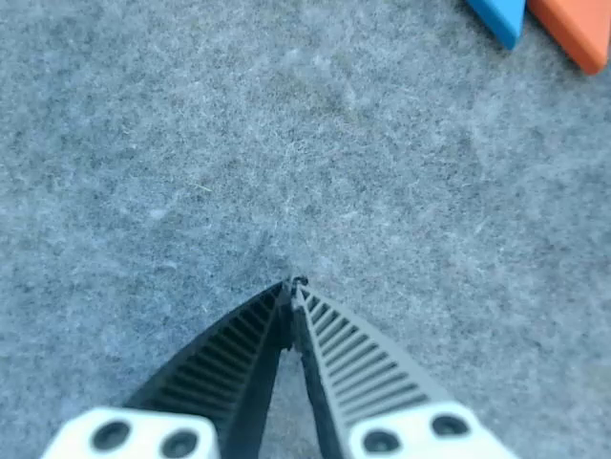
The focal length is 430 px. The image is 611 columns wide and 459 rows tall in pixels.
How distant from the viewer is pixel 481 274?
129mm

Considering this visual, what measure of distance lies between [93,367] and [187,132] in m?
0.08

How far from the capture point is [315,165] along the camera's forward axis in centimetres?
13.5

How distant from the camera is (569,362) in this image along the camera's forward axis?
4.92 inches

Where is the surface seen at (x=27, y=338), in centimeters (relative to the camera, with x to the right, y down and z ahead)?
(-8.8, 3.4, 13.6)

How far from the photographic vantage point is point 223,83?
5.47 inches

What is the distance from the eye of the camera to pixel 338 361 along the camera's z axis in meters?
0.09

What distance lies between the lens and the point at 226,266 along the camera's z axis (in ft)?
0.44

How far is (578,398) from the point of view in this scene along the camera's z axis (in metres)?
0.12

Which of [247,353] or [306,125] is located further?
[306,125]

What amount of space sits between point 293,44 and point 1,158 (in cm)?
10.2

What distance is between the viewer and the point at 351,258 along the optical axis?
132 mm

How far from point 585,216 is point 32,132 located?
175mm

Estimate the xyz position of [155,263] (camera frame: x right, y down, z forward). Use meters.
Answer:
(-0.047, 0.010, 0.136)

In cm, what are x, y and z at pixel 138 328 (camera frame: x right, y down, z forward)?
(-5.2, 3.0, 13.4)

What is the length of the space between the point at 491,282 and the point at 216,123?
98 millimetres

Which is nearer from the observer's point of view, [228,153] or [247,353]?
[247,353]

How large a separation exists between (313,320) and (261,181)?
0.05m

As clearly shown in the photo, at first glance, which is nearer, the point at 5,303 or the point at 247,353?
the point at 247,353

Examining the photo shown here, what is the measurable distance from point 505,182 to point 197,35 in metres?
0.11

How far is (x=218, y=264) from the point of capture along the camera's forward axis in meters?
0.13
